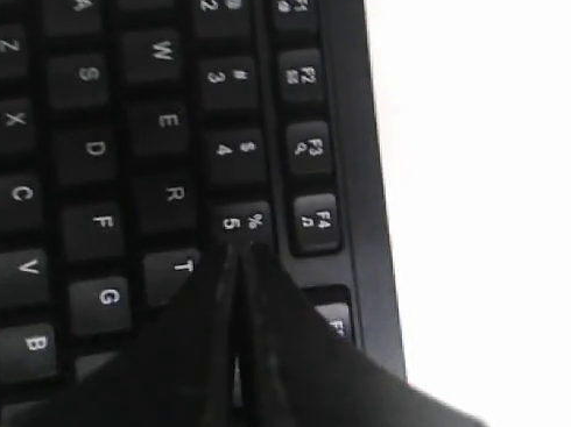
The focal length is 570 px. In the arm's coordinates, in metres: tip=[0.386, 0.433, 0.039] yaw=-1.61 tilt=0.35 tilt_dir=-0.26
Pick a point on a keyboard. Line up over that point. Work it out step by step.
Keyboard: pixel (113, 85)
Spot straight below the gripper: (227, 283)
Gap right in the picture ≈ -0.030 m
Gap up in the picture ≈ 0.050 m
Picture right, in the arm's axes = (cos(yaw), sin(yaw)) = (cos(-1.61), sin(-1.61)) = (-0.039, -0.999)
Picture up, in the arm's axes = (-sin(yaw), cos(yaw)) = (0.999, -0.039)
Move = gap right × picture right + gap up × picture up = -0.030 × (-0.039, -0.999) + 0.050 × (0.999, -0.039) = (0.051, 0.028) m
New position = tip + move = (0.386, 0.433) + (0.051, 0.028) = (0.437, 0.461) m
Length of the move = √(0.051² + 0.028²) = 0.058 m
Already lined up (within 0.02 m)? 0.058 ≥ 0.02, so no
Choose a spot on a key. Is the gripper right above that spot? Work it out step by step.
Key: pixel (18, 276)
Spot straight below the gripper: (227, 283)
Gap right in the picture ≈ -0.051 m
Gap up in the picture ≈ 0.002 m
Picture right, in the arm's axes = (cos(yaw), sin(yaw)) = (cos(-1.61), sin(-1.61)) = (-0.039, -0.999)
Picture up, in the arm's axes = (-sin(yaw), cos(yaw)) = (0.999, -0.039)
Move = gap right × picture right + gap up × picture up = -0.051 × (-0.039, -0.999) + 0.002 × (0.999, -0.039) = (0.004, 0.051) m
New position = tip + move = (0.386, 0.433) + (0.004, 0.051) = (0.390, 0.484) m
Length of the move = √(0.004² + 0.051²) = 0.051 m
Lined up (within 0.02 m)? 0.051 ≥ 0.02, so no
